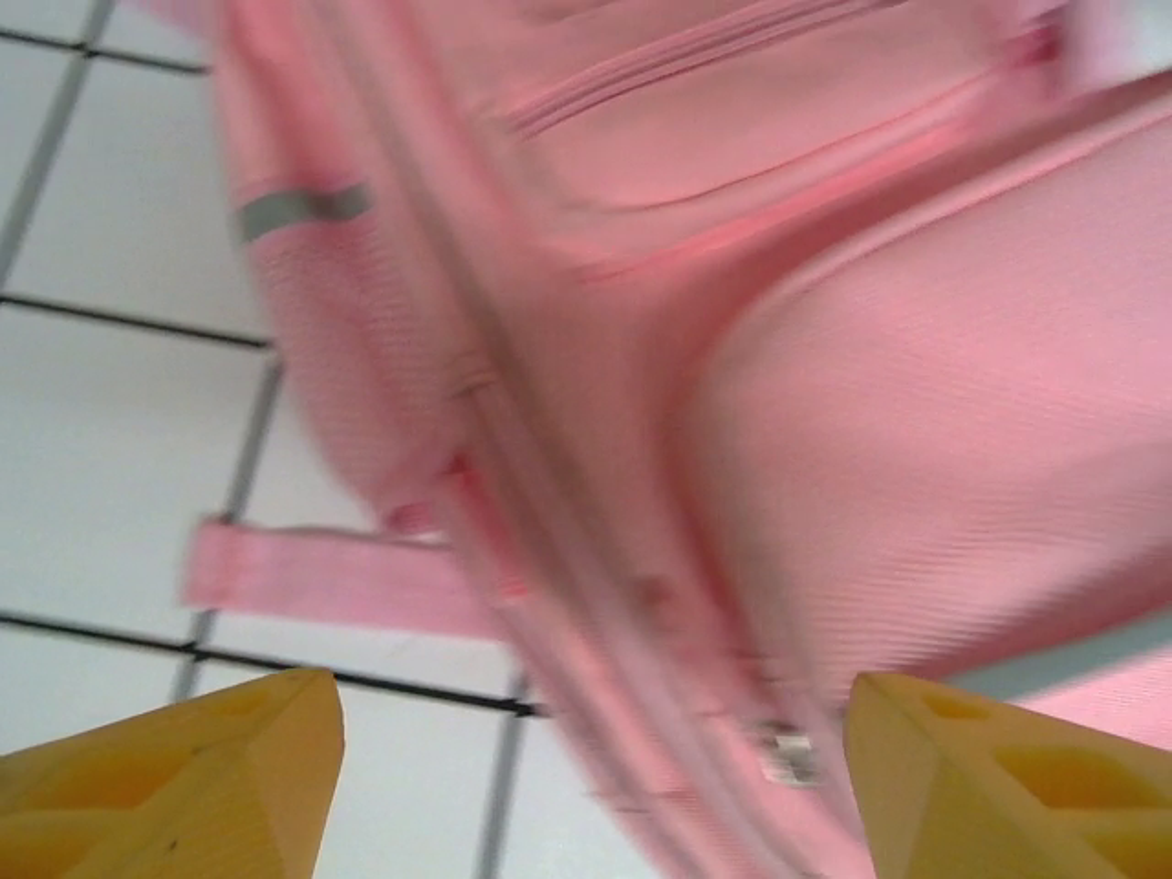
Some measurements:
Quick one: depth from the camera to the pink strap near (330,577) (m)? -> The pink strap near (330,577) has a depth from the camera of 0.226 m.
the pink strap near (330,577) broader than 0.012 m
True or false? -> True
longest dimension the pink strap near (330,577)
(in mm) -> The true length of the pink strap near (330,577), not its pixel size, is 89 mm.
